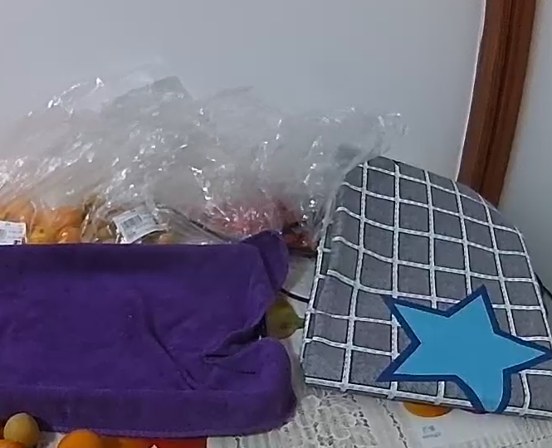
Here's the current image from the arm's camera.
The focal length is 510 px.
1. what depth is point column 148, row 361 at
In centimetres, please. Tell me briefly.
40.0 centimetres, roughly.
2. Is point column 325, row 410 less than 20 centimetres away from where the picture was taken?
no
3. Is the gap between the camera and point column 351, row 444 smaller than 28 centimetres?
no
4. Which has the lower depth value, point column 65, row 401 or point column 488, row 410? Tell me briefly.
Point column 65, row 401, by the look of it.
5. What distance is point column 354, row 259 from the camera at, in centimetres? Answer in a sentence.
It's 49.8 centimetres away.
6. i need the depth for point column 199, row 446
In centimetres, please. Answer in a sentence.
The camera is 33.7 centimetres from point column 199, row 446.
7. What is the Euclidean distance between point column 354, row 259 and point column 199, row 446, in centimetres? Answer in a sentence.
They're about 24.2 centimetres apart.
